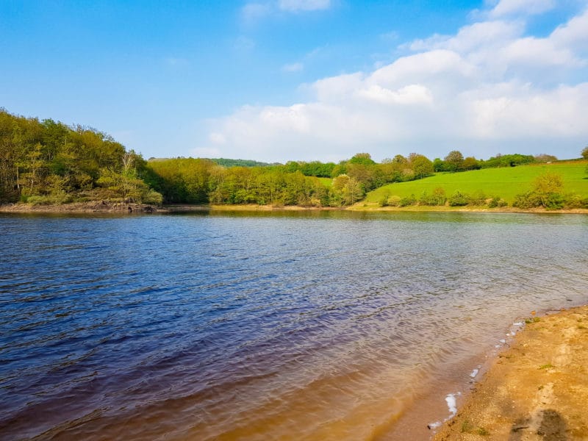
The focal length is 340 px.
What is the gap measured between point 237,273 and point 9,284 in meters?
11.4

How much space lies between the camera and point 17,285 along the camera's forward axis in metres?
16.6

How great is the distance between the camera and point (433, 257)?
29.8 meters

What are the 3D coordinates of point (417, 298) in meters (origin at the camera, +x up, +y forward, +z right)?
(-3.92, 17.14, 6.27)

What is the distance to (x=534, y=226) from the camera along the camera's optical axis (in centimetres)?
5828

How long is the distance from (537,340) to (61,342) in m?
15.6

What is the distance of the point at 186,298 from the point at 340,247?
853 inches

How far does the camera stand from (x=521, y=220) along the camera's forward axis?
7106cm

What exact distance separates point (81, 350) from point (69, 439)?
4.33 metres

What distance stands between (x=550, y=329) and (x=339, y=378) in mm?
8852

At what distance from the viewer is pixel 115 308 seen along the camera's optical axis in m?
13.9

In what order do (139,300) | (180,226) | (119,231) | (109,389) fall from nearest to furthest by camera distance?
(109,389) → (139,300) → (119,231) → (180,226)

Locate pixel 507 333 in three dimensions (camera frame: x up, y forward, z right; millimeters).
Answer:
(-4187, 12570, 7924)

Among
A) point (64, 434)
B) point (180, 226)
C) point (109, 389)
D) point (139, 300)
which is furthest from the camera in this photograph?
point (180, 226)

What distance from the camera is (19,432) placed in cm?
647

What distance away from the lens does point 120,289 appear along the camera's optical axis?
16812 millimetres

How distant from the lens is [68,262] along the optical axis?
2244 centimetres

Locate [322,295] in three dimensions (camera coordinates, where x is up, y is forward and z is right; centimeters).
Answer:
(-378, 1700, 142)

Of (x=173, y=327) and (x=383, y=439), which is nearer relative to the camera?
(x=383, y=439)

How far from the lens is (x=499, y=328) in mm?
13070

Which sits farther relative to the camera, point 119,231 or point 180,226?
point 180,226

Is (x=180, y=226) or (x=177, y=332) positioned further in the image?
(x=180, y=226)

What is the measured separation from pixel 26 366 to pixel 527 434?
467 inches
